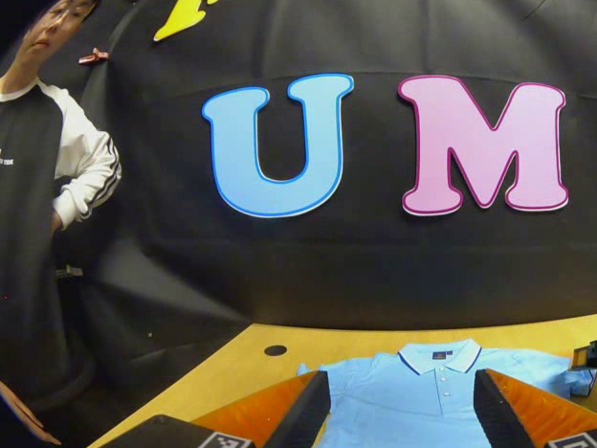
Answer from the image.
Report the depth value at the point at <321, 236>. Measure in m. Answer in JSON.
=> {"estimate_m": 0.628}
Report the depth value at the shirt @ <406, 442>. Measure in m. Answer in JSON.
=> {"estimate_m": 0.294}
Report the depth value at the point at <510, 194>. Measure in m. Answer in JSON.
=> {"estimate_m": 0.500}
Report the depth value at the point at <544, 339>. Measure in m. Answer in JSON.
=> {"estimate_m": 0.456}
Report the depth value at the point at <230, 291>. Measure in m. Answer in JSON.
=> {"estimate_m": 0.763}
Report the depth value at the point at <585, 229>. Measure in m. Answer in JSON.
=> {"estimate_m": 0.456}
